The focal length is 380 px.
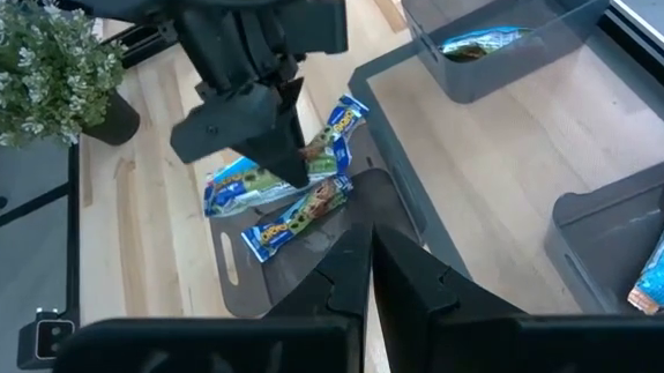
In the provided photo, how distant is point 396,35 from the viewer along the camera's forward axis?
50.9cm

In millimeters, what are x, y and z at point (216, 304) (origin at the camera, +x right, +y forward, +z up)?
(-130, 429, -132)

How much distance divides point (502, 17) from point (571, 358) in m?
0.531

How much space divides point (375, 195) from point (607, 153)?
24.1cm

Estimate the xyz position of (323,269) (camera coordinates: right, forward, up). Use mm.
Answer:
(-2, 75, -16)

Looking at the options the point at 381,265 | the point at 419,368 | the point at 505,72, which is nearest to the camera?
the point at 419,368

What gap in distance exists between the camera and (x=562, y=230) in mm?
352

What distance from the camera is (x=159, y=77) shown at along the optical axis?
615 millimetres

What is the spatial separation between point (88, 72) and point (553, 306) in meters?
0.552

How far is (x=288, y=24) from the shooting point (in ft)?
0.799

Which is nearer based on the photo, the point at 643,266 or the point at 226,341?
the point at 226,341

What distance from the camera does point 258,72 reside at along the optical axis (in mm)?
241

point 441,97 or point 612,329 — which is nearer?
point 612,329

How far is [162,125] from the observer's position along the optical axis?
0.570 meters

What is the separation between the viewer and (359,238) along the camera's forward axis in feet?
0.302

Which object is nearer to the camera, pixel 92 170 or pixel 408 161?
pixel 408 161

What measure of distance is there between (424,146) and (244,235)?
0.228 meters

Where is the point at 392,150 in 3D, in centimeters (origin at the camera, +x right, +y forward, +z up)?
(7.1, 44.2, 4.3)

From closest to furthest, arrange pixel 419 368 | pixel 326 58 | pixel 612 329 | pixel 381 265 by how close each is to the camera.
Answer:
pixel 612 329
pixel 419 368
pixel 381 265
pixel 326 58

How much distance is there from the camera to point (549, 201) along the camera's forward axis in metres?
0.370

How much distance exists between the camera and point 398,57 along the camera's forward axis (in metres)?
0.493

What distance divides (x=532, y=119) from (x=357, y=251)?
0.400 meters

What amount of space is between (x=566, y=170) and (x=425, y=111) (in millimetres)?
164
